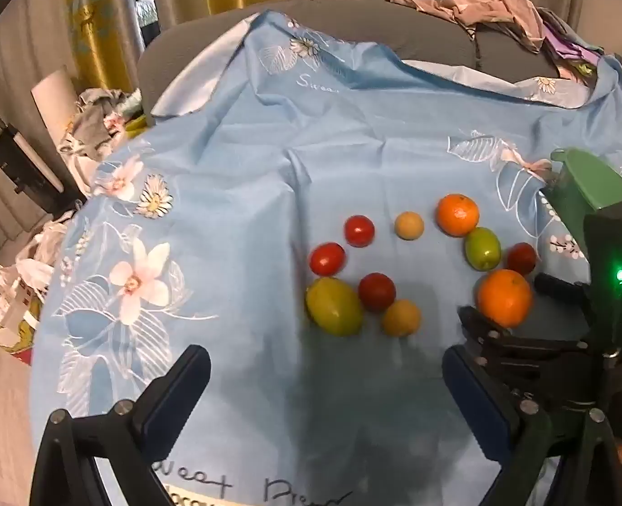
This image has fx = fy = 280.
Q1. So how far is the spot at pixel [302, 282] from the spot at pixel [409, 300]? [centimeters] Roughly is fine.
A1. 8 cm.

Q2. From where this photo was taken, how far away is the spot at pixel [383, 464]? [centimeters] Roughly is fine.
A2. 13 cm.

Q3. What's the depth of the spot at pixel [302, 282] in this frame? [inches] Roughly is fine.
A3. 8 in.

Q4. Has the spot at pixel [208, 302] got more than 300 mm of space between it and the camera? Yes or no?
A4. No.

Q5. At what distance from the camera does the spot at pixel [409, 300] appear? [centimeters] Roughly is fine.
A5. 18 cm.

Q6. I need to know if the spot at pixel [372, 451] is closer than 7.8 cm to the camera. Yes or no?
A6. No.

